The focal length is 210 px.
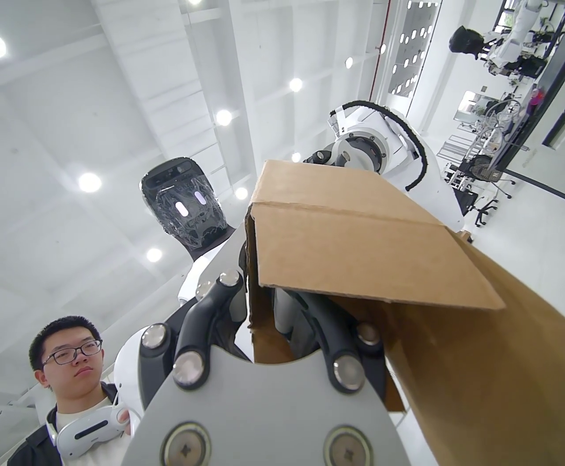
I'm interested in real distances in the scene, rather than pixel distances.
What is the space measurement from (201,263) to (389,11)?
6737mm

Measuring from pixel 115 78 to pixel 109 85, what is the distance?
3.67 inches

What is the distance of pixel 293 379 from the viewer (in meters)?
0.061

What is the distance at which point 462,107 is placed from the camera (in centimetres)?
451.6

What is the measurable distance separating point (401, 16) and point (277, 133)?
4.116 m

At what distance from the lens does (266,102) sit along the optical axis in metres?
3.348

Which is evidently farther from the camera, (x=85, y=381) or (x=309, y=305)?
(x=85, y=381)

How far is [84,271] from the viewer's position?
8.434 ft

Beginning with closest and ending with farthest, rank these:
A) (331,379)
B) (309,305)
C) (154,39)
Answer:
(331,379) < (309,305) < (154,39)

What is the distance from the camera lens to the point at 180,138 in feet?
8.776

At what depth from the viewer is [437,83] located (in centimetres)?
459.7

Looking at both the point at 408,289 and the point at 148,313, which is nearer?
the point at 408,289

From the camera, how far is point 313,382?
0.060m

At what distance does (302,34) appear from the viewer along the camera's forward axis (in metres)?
3.270

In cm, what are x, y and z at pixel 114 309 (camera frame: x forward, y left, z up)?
(305.6, 221.3, -118.8)

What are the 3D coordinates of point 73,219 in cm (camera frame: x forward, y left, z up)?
(228.2, 211.6, 8.6)

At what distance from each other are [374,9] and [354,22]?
76.3cm

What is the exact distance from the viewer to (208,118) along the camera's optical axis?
2811mm

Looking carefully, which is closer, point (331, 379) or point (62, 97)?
point (331, 379)

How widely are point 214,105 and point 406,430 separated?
3.351m

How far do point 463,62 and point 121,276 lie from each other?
25.724 feet

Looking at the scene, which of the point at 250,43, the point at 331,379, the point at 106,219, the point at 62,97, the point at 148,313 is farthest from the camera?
the point at 148,313

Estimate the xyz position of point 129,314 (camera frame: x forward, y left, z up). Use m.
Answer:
(3.218, 2.111, -1.328)
